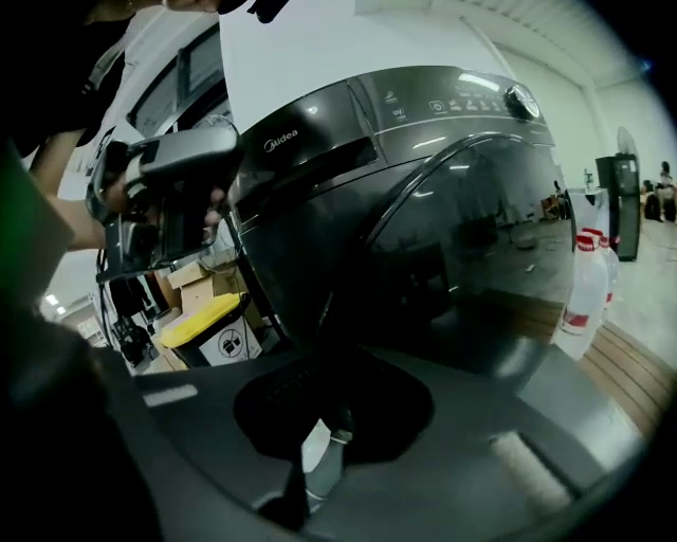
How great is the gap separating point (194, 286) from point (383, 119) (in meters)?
1.381

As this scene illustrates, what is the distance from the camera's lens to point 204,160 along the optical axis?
0.086m

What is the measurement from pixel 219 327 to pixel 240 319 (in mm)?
107

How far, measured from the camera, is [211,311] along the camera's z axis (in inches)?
22.97

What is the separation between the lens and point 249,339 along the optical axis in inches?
25.35

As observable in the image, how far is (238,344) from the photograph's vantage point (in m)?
0.589

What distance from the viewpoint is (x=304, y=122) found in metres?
0.156

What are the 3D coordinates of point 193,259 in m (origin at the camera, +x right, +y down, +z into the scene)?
(-1.019, -0.037, 0.888)

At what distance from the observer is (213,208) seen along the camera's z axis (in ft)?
0.408

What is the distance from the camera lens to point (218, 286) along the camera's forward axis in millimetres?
960

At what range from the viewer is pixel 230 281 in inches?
41.83

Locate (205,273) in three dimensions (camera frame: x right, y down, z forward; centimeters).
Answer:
(-91.3, 5.8, 91.0)
